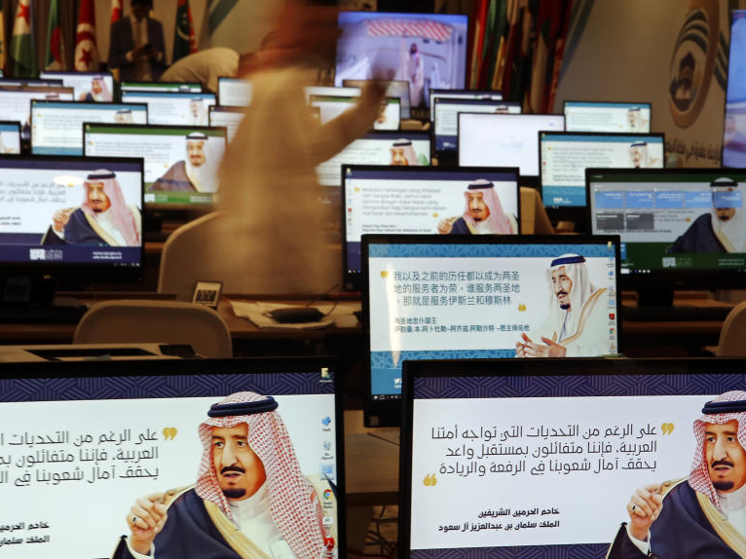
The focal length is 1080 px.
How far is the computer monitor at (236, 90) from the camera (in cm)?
938.3
